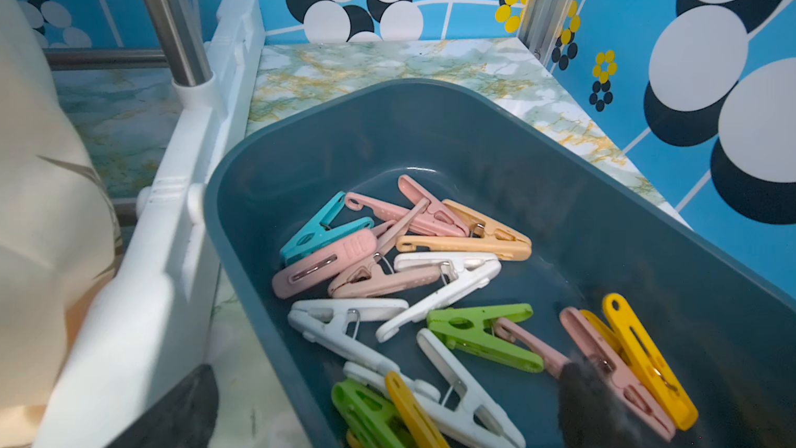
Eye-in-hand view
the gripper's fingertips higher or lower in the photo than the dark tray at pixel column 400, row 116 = lower
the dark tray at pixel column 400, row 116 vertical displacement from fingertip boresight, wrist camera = 20 mm up
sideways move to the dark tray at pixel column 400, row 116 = 13 mm right
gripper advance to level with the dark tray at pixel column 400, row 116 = 171 mm
